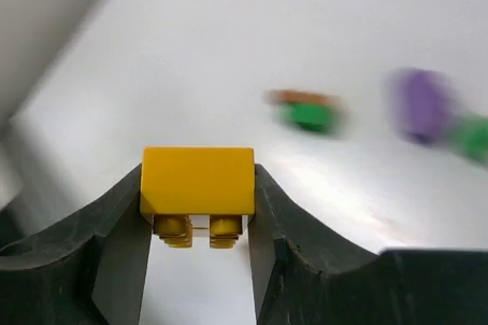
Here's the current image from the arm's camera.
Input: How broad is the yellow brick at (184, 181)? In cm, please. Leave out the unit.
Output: 1.9
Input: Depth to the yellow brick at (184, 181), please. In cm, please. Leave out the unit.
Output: 11.8
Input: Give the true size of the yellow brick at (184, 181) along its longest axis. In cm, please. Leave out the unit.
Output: 3.2
